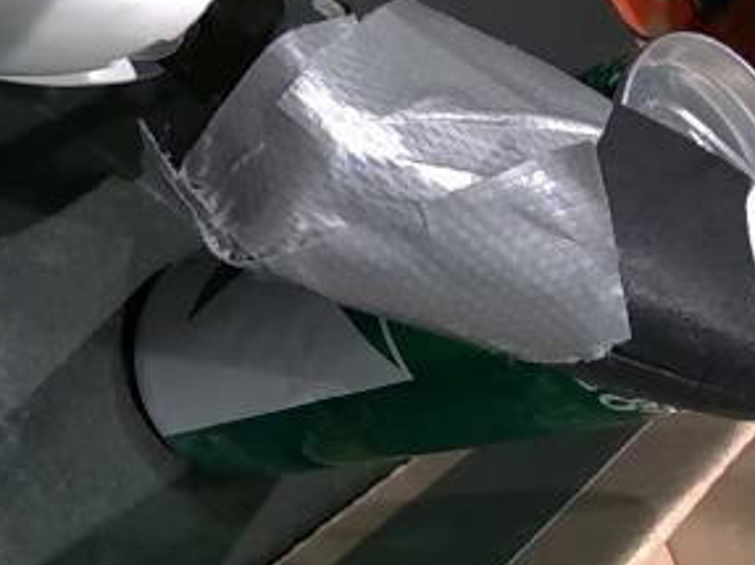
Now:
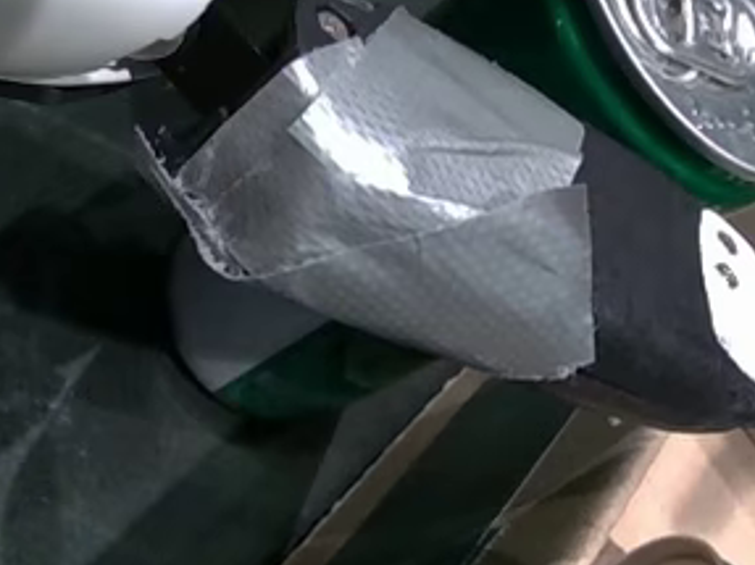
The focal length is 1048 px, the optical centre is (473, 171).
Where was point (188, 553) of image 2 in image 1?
out of view
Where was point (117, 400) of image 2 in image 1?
[67, 428]
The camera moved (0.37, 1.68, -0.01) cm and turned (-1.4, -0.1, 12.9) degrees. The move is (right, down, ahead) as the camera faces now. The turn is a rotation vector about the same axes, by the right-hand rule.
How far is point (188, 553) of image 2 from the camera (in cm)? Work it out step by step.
Same point in image 1: out of view, so can't triangulate
Estimated depth ≈ 20.0 cm
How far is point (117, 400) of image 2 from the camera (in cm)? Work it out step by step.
Same point in image 1: (67, 428)
Lens distortion: small
With the camera's turn undone = (67, 428) rotated by (1.4, 0.1, -12.9) degrees = (136, 484)
Disparity in y = 484 − 400 = 84 px
Pixels from centre = 484 − 171 = 313 px
Depth = (focal length × move down − pixels from centre × move ahead) ÷ disparity = (1048 × 1.68 − 313 × (-0.01)) ÷ 84 = (1760.64 − (-3.13)) ÷ 84 = 1763.77 ÷ 84 = 21.0 cm
